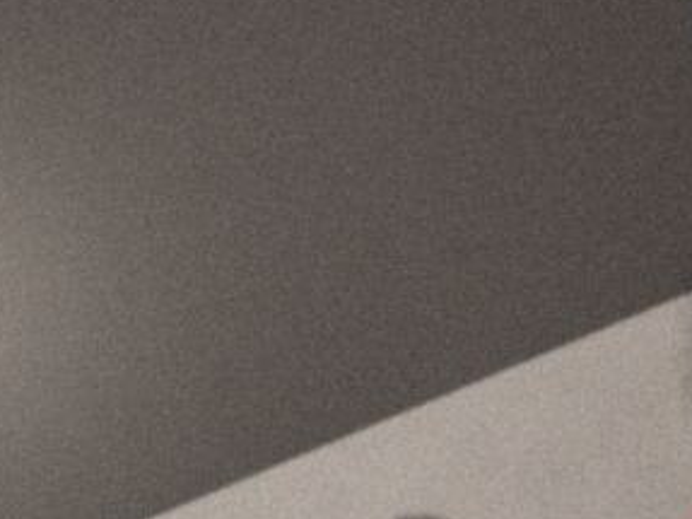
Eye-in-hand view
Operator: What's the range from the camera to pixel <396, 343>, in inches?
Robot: 8.1 in
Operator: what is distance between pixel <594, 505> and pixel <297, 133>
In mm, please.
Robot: 132 mm
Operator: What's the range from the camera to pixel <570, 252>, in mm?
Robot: 212 mm
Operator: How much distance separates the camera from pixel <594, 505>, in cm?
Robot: 20.5 cm
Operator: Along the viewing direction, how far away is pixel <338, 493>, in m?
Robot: 0.199 m
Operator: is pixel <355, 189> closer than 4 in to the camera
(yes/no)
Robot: no
